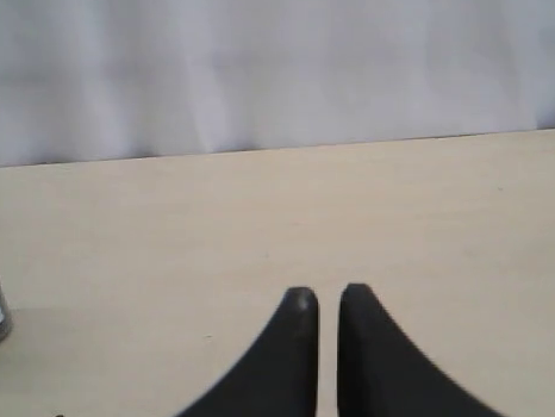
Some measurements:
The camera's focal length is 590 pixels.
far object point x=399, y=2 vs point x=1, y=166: point x=1, y=166
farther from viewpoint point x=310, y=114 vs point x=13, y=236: point x=310, y=114
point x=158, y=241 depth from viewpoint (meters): 0.550
